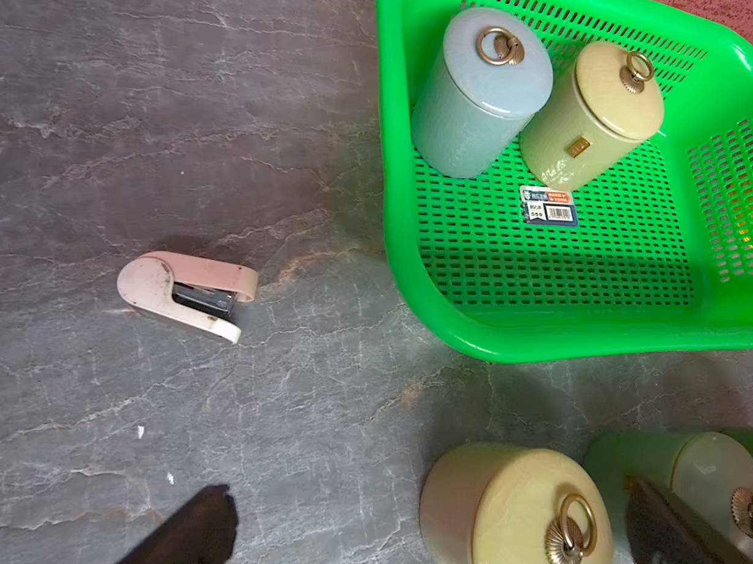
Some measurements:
**Question:** Reading the picture as a north-up map, is the label at column 547, row 204 further north than the pink stapler at column 185, row 292? Answer in JSON.
**Answer:** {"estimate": "yes"}

**Question:** Reading the scene left to right like a line of text, which comes first, the label at column 547, row 204 or the pink stapler at column 185, row 292? Answer in JSON.
**Answer:** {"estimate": "the pink stapler"}

**Question:** If this image were rotated 180 degrees, which side of the gripper would the label at column 547, row 204 be on, right or left? Answer in JSON.
**Answer:** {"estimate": "left"}

**Question:** A puck slides from the pink stapler at column 185, row 292 horizontally toward the left border of the image. Will it go over the image's central vertical line? Answer in JSON.
**Answer:** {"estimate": "no"}

**Question:** A scanner reads this picture one horizontal line at a time, beginning with the bottom line. Which of the pink stapler at column 185, row 292 or the label at column 547, row 204 does it reach first? Answer in JSON.
**Answer:** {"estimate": "the pink stapler"}

